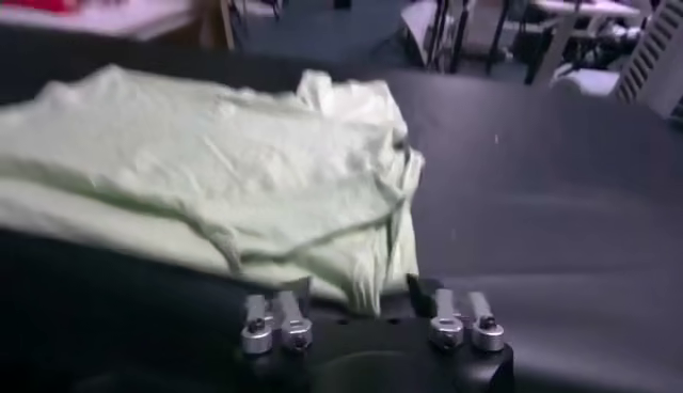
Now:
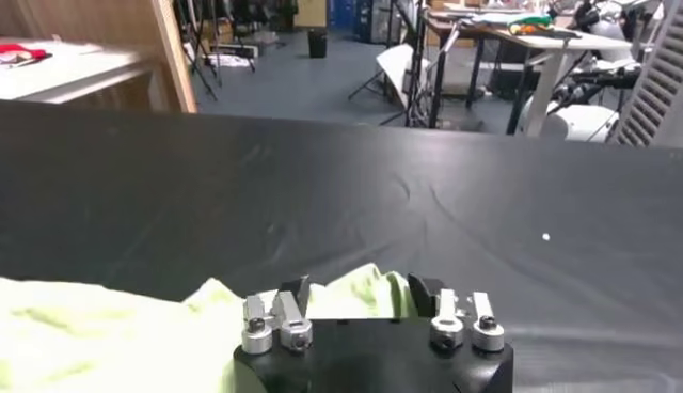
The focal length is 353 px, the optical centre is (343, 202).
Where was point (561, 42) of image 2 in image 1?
[573, 5]
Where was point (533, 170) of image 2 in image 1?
[502, 104]
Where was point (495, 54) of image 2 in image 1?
[522, 15]
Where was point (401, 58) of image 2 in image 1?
[425, 13]
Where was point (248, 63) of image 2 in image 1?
[272, 11]
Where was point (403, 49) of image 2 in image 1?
[428, 5]
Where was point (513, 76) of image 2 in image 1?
[534, 38]
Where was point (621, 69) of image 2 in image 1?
[624, 36]
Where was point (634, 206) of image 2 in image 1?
[562, 128]
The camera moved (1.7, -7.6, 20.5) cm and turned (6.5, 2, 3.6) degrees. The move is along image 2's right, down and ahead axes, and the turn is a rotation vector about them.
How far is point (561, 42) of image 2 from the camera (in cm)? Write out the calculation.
In image 1: (573, 5)
Lens distortion: small
With the camera's turn undone = (573, 5) rotated by (-6.5, -2, -3.6) degrees = (533, 46)
Parallax in x = 533 - 561 = -28 px
Pixels from centre = 533 - 343 = 190 px
Depth = (focal length · move right - pixels from centre · move ahead) / parallax = (353 · 1.7 - 190 · 20.5) / (-28) = (600.1 - 3895) / (-28) = -3294.9 / (-28) = 117.7 cm
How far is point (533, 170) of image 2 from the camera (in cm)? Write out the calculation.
In image 1: (502, 104)
Lens distortion: small
With the camera's turn undone = (502, 104) rotated by (-6.5, -2, -3.6) degrees = (479, 138)
Parallax in x = 479 - 533 = -54 px
Pixels from centre = 479 - 343 = 136 px
Depth = (focal length · move right - pixels from centre · move ahead) / parallax = (353 · 1.7 - 136 · 20.5) / (-54) = (600.1 - 2788) / (-54) = -2187.9 / (-54) = 40.5 cm
